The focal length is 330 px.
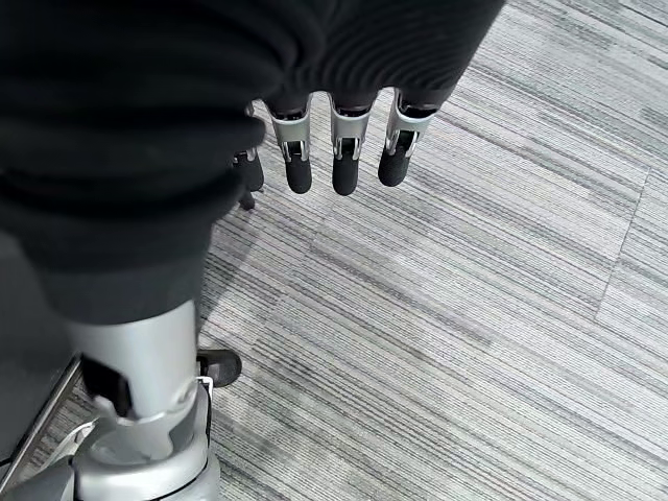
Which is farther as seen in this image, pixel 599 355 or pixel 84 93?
pixel 599 355

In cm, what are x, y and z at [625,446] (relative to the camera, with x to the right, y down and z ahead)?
(46.9, 27.3, 49.2)

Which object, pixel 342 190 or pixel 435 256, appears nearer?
pixel 342 190

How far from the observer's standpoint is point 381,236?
566 mm

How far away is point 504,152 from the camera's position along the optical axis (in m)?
0.580

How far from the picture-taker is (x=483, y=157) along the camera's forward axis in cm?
58.1

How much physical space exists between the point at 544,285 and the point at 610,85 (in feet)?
1.308

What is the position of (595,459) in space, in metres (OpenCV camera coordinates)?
(0.420, 0.292, 0.492)

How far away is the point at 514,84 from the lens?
60.0cm

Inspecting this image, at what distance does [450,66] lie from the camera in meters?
0.074

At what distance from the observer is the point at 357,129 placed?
0.468ft

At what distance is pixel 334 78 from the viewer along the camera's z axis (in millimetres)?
73

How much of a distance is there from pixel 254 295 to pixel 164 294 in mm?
486

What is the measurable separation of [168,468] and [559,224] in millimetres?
643

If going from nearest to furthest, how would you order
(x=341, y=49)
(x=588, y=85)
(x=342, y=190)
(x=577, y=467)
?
1. (x=341, y=49)
2. (x=342, y=190)
3. (x=577, y=467)
4. (x=588, y=85)

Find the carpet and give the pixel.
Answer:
(471, 313)

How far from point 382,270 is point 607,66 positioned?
1.870ft

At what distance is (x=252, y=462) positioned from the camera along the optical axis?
0.509 m
